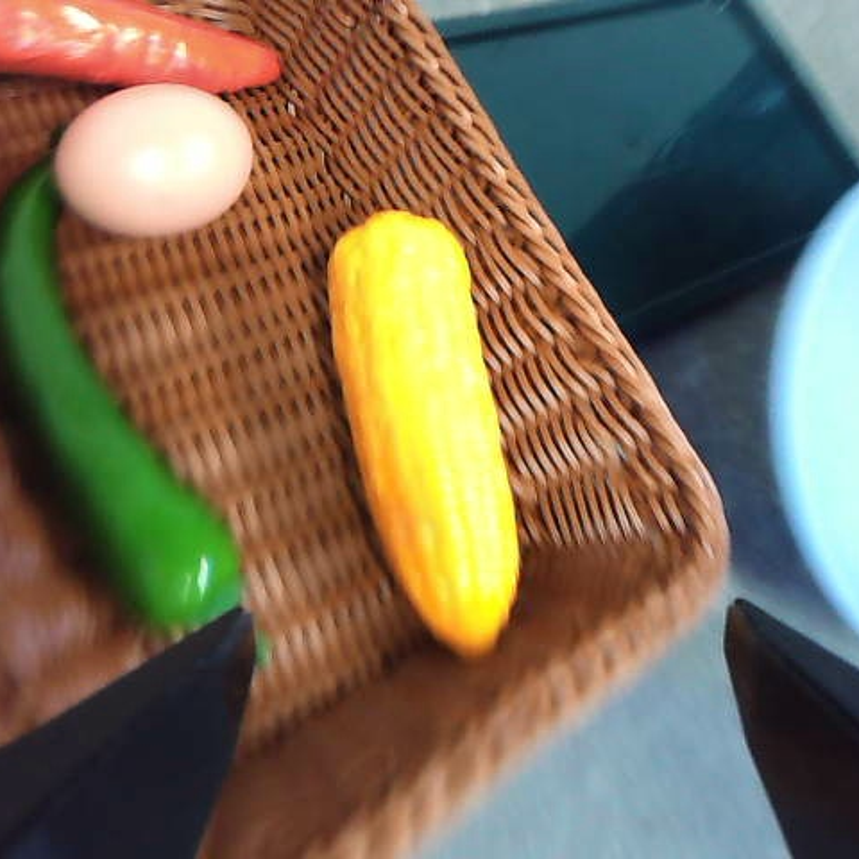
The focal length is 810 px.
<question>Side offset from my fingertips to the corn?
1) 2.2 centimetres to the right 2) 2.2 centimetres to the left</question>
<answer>2)</answer>
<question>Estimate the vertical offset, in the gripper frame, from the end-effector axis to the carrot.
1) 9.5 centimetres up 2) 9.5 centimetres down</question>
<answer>1)</answer>
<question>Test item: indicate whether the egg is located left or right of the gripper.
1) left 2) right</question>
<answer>1)</answer>
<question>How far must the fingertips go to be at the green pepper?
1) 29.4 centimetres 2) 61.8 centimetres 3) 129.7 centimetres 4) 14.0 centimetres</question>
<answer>4)</answer>
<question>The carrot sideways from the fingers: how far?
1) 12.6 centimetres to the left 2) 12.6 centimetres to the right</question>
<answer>1)</answer>
